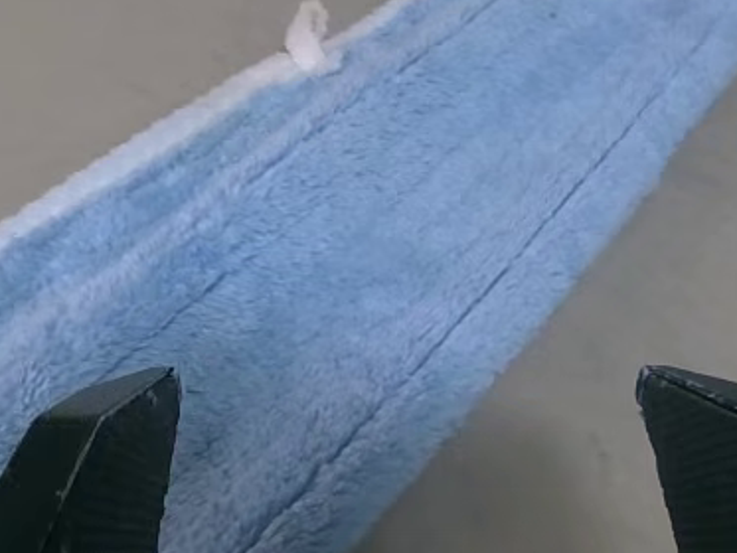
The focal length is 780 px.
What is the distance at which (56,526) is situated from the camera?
0.204ft

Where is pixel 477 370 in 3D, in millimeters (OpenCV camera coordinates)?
(19, 17, 140)

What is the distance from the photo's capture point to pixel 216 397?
12.6 centimetres

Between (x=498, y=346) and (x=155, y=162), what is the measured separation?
0.08 metres

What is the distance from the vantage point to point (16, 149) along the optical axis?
0.20m

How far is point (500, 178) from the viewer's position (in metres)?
0.17

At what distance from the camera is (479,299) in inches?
5.83

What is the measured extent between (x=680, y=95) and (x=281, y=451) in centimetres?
14.2

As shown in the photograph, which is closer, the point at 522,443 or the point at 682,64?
the point at 522,443

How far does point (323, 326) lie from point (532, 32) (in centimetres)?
11.2

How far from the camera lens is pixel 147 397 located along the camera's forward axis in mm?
89

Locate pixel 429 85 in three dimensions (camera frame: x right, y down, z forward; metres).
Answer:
(0.014, -0.044, 0.187)

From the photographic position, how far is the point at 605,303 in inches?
6.41

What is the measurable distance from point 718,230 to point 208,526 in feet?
0.45

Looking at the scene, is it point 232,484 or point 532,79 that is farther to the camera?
point 532,79

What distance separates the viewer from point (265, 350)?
0.13 m

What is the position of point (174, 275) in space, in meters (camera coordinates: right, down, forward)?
(-0.035, 0.000, 0.141)

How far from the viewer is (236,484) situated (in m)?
0.12

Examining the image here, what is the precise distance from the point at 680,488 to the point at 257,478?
0.199 ft

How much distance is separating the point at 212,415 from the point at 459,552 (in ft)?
0.15
